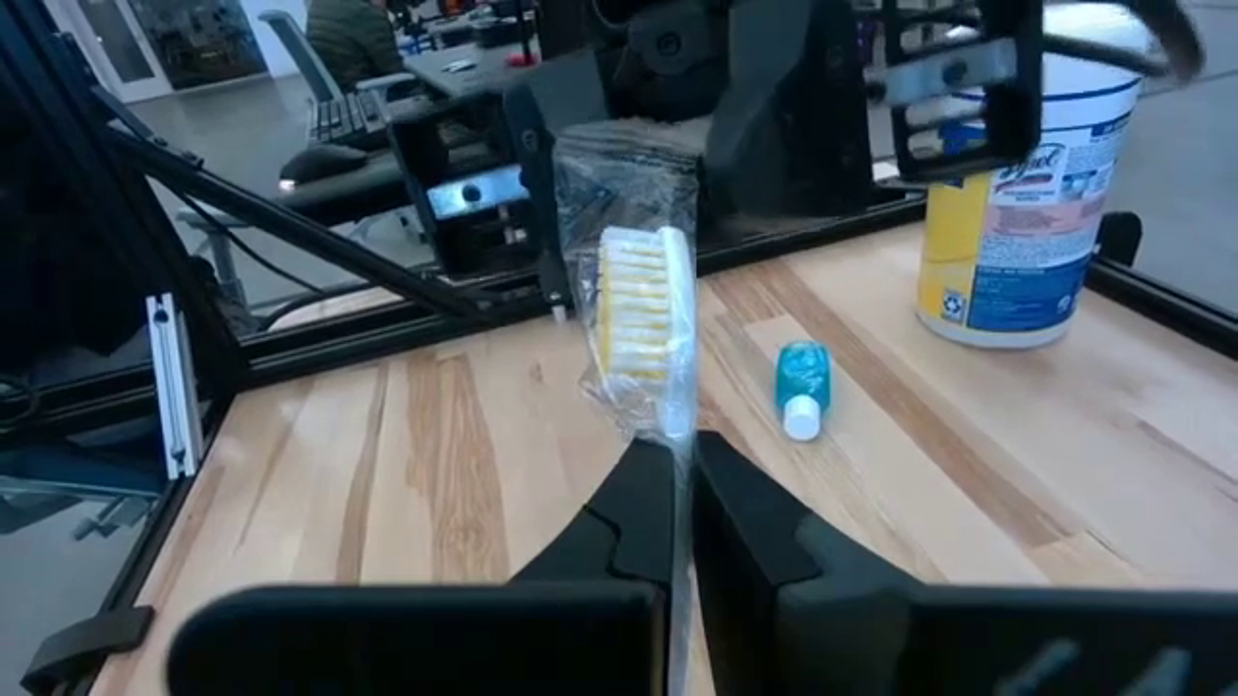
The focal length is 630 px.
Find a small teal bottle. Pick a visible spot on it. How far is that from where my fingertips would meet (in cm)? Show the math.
Where the fingertips would meet: at (680, 457), depth ≈ 10.9 cm
Small teal bottle: at (801, 389), depth ≈ 43.1 cm
Ahead = object depth - fingertip depth = 43.1 - 10.9 = 32.2 cm
Right of the fingertips ≈ 11.4 cm
Down from the fingertips ≈ 0.9 cm
Straight-line distance = √(ahead² + right² + down²) = √(32.2² + 11.4² + 0.9²) = 34.2 cm
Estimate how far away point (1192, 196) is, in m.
2.481
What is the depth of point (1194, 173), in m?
2.635
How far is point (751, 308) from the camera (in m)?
0.566
